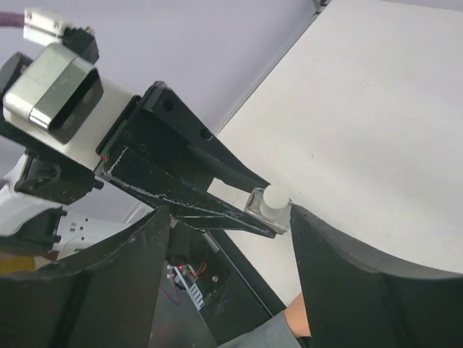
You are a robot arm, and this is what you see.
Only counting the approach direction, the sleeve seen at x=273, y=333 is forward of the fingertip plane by 2.1 cm.
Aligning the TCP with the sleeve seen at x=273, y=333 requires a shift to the right.
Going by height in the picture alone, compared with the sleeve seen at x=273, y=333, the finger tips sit higher.
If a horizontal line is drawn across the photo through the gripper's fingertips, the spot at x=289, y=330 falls below it.
